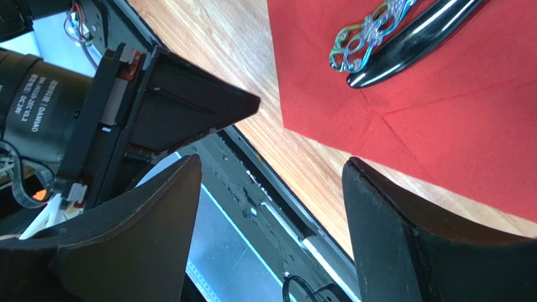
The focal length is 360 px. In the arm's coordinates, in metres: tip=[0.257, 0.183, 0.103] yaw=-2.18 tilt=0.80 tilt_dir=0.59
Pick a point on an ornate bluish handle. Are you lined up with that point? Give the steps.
Ornate bluish handle: pixel (358, 39)
Going straight down, the gripper lands at: (380, 85)
Error right in the image ≈ -0.016 m
Error up in the image ≈ 0.023 m
Image right, in the arm's axes = (cos(yaw), sin(yaw)) = (cos(-2.18), sin(-2.18)) = (-0.572, -0.820)
Image up, in the arm's axes = (-sin(yaw), cos(yaw)) = (0.820, -0.572)
Move = error right * image right + error up * image up = -0.016 * (-0.572, -0.820) + 0.023 * (0.820, -0.572) = (0.028, 0.000) m
Goal = tip + move = (0.257, 0.183) + (0.028, 0.000) = (0.285, 0.183) m
Distance to move = sqrt(0.028^2 + 0.000^2) = 0.028 m
Lined up (within 0.02 m)? 0.028 >= 0.02, so no
